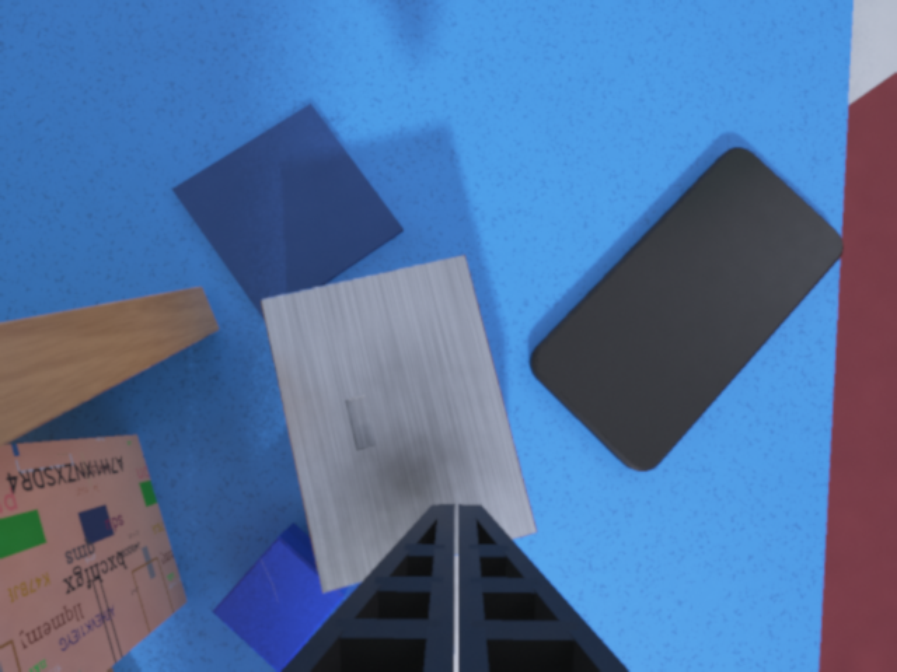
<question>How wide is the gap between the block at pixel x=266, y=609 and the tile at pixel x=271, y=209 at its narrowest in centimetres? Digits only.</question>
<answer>8.5</answer>
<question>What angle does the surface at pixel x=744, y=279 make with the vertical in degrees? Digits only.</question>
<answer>90</answer>
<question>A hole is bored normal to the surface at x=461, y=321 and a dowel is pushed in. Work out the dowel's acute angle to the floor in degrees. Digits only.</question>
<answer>90</answer>
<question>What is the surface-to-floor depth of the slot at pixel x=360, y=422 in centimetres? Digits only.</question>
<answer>0.5</answer>
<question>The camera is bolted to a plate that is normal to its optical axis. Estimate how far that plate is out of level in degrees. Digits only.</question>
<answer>9</answer>
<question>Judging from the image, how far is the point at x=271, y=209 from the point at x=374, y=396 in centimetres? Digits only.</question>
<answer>10.9</answer>
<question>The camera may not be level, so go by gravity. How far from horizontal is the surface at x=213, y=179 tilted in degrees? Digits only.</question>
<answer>0</answer>
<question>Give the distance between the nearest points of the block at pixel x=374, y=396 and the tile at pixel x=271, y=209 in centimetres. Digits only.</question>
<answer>0.5</answer>
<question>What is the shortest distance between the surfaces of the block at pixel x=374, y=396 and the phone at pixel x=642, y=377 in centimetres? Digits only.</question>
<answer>2.4</answer>
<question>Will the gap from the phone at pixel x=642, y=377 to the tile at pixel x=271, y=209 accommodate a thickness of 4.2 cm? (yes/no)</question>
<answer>yes</answer>
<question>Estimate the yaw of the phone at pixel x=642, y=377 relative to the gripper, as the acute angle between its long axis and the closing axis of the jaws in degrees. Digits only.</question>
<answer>46</answer>
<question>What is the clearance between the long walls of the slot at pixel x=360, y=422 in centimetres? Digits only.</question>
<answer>0.7</answer>
